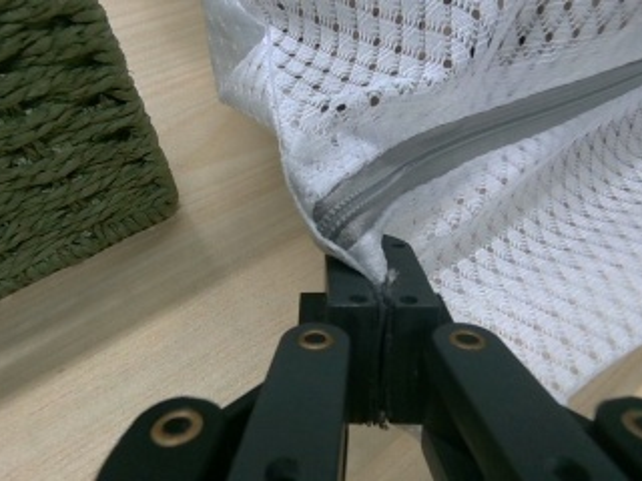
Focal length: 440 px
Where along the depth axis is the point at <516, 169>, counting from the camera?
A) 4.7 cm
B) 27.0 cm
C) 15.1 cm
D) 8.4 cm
C) 15.1 cm
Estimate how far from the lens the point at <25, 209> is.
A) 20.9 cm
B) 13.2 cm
B) 13.2 cm
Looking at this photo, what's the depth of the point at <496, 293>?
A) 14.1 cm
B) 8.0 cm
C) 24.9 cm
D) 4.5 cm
A) 14.1 cm
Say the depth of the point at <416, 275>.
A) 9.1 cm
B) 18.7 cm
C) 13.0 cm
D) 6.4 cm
A) 9.1 cm
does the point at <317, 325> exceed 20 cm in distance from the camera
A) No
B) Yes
A) No
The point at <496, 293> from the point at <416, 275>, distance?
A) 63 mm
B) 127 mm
A) 63 mm
